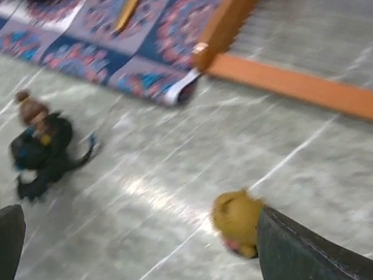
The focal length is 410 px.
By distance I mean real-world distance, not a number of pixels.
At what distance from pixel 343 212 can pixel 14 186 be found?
12.57 inches

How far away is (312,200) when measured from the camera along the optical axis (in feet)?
1.039

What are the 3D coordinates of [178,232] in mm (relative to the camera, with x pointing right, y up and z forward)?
(-7, -78, 339)

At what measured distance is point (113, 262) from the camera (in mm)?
346

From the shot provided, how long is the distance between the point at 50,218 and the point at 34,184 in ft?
0.130

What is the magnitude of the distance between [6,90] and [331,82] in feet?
1.222

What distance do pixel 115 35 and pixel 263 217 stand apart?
1.216 feet

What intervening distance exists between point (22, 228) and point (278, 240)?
0.299 feet

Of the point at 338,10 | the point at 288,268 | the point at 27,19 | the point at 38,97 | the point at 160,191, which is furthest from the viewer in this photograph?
the point at 27,19

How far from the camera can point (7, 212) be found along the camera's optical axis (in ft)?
0.429

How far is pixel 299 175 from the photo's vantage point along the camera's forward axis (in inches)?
12.96

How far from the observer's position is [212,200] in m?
0.342

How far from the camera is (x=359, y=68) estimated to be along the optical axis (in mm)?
353

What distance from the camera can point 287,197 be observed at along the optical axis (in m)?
0.324

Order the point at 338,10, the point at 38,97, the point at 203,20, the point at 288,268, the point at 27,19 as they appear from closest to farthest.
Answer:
1. the point at 288,268
2. the point at 338,10
3. the point at 203,20
4. the point at 38,97
5. the point at 27,19

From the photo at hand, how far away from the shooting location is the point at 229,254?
12.48 inches

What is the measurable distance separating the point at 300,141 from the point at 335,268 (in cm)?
26.1

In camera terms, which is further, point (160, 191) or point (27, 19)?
point (27, 19)

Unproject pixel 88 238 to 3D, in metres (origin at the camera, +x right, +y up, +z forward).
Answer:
(-0.090, -0.090, 0.363)

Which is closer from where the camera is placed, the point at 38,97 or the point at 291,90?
the point at 291,90

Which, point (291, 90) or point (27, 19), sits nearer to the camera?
point (291, 90)

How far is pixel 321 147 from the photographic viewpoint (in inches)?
13.13

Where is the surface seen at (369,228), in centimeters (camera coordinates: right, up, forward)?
(13.0, -6.3, 29.6)
